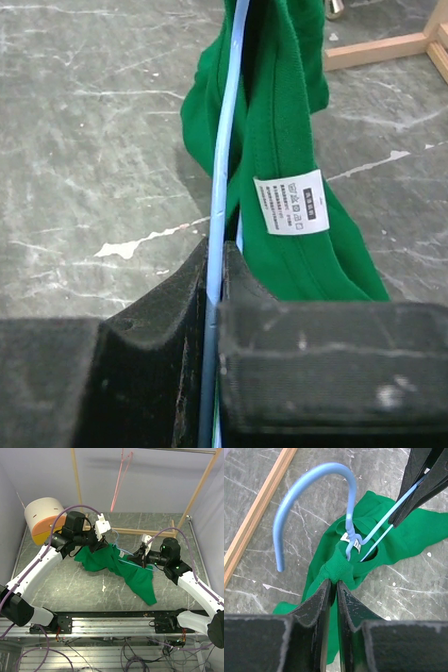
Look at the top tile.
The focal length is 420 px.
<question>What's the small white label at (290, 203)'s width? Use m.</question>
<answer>around 0.030 meters</answer>
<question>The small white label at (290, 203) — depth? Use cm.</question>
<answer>around 19.5 centimeters</answer>
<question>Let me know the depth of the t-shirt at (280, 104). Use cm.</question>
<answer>around 17.1 centimeters</answer>
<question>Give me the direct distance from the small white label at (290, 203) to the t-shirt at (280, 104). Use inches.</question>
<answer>around 1.9 inches</answer>
